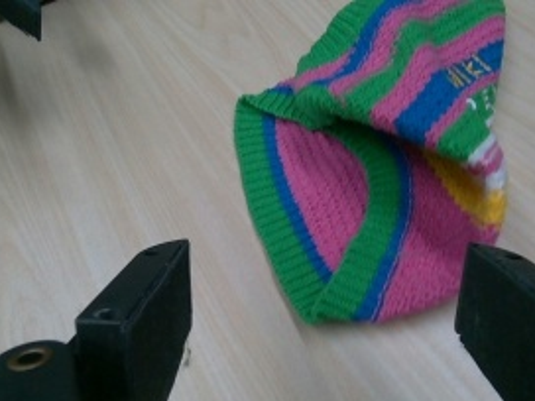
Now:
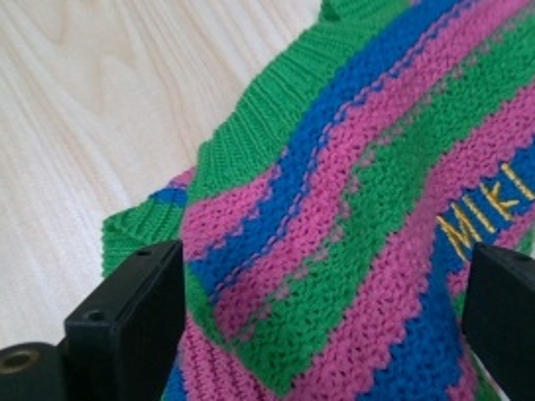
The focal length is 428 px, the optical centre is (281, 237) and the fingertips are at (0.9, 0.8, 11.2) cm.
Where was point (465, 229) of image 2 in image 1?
[454, 78]
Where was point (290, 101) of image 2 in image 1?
[354, 18]
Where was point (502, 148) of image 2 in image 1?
[471, 47]
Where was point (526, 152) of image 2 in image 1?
[484, 49]
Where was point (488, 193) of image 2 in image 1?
[466, 66]
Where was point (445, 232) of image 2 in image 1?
[441, 77]
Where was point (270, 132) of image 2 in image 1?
[349, 32]
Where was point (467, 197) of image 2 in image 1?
[454, 66]
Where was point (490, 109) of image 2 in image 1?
[463, 30]
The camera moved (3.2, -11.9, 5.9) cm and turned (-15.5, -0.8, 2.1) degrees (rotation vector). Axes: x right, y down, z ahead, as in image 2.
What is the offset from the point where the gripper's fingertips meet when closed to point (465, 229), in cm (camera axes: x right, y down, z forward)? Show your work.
In image 1: (454, 78)
Lens distortion: small
Without the rotation = (454, 78) rotated by (15.5, 0.8, -2.1) degrees = (480, -82)
Disparity in y = -82 − 229 = -311 px
Pixels from centre = -82 − 237 = -319 px
Depth = (focal length × move down − pixels from centre × move ahead) ÷ disparity = (428 × (-11.9) − (-319) × 5.9) ÷ (-311) = (-5093.2 − (-1882.1)) ÷ (-311) = -3211.1 ÷ (-311) = 10.3 cm
Right of the camera = (x − centre x) × depth ÷ focal length = (465 − 281) × 10.3 ÷ 428 = 4.4 cm
Down from the camera = (y − centre y) × depth ÷ focal length = (229 − 237) × 10.3 ÷ 428 = -0.2 cm
From the fingertips = (right, down, depth) − fingertips = (4.4, -0.2, 10.3) − (0.9, 0.8, 11.2) = (3.5, -1.0, -0.9) cm
Between the fingers? maybe
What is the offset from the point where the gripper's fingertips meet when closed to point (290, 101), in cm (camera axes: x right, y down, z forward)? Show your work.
In image 1: (354, 18)
Lens distortion: small
Without the rotation = (354, 18) rotated by (15.5, 0.8, -2.1) degrees = (364, -161)
Disparity in y = -161 − 101 = -262 px
Pixels from centre = -161 − 237 = -398 px
Depth = (focal length × move down − pixels from centre × move ahead) ÷ disparity = (428 × (-11.9) − (-398) × 5.9) ÷ (-262) = (-5093.2 − (-2348.2)) ÷ (-262) = -2745 ÷ (-262) = 10.5 cm
Right of the camera = (x − centre x) × depth ÷ focal length = (290 − 281) × 10.5 ÷ 428 = 0.2 cm
Down from the camera = (y − centre y) × depth ÷ focal length = (101 − 237) × 10.5 ÷ 428 = -3.3 cm
From the fingertips = (right, down, depth) − fingertips = (0.2, -3.3, 10.5) − (0.9, 0.8, 11.2) = (-0.7, -4.1, -0.7) cm
Between the fingers? no
